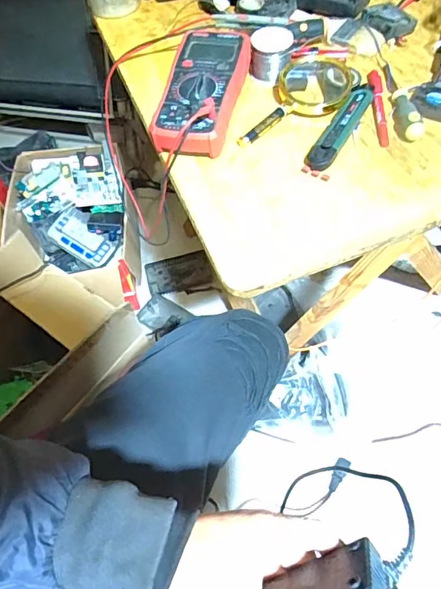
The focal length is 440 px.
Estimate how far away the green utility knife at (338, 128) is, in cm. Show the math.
Edges: (370, 87), (311, 170)
Physical size across the line of sight ≈ 12.4 cm
Size in the image = √((370 - 311)² + (170 - 87)²) = 102 px
Distance = focal length · physical size / size in the image = 440 · 12.4 / 102 = 53.5 cm
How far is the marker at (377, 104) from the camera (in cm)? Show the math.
Edges: (372, 70), (386, 147)
Physical size across the line of sight ≈ 9.9 cm
Size in the image = √((386 - 372)² + (147 - 70)²) = 78 px
Distance = focal length · physical size / size in the image = 440 · 9.9 / 78 = 55.8 cm
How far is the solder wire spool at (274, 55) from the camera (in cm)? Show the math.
Edges: (272, 26), (272, 84)
Physical size across the line of sight ≈ 7.9 cm
Size in the image = 84 - 26 = 58 px
Distance = focal length · physical size / size in the image = 440 · 7.9 / 58 = 59.9 cm
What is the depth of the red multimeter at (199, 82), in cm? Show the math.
Edges: (222, 32), (180, 154)
Physical size across the line of sight ≈ 16.0 cm
Size in the image = √((222 - 180)² + (154 - 32)²) = 129 px
Distance = focal length · physical size / size in the image = 440 · 16.0 / 129 = 54.6 cm
